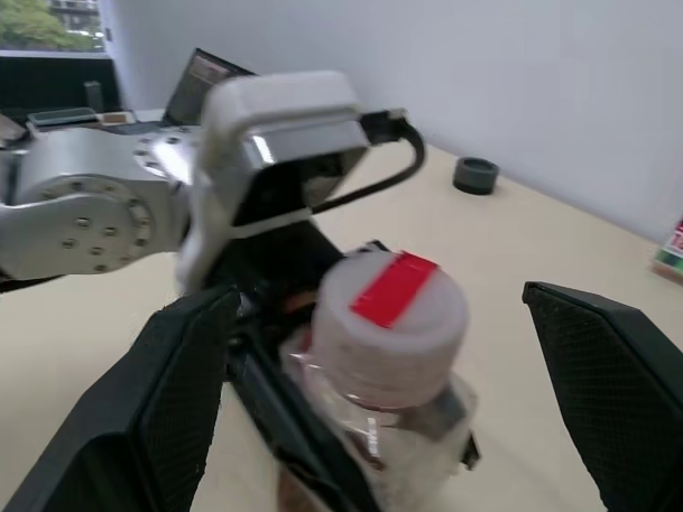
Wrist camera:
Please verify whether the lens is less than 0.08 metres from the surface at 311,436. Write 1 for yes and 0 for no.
0

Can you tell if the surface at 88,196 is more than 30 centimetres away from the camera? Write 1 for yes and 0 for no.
0

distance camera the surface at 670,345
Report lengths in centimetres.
7.0 centimetres, roughly.

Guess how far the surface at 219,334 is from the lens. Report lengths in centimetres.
Maybe 8.9 centimetres.

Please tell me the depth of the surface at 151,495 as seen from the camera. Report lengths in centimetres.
Around 6.1 centimetres.

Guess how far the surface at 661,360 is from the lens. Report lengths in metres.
Roughly 0.067 metres from the viewpoint.

